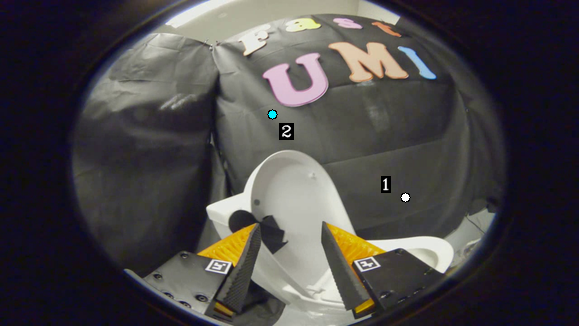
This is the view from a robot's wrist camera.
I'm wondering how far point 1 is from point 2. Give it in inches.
30.3 in
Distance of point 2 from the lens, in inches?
26.1 in
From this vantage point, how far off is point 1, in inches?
20.2 in
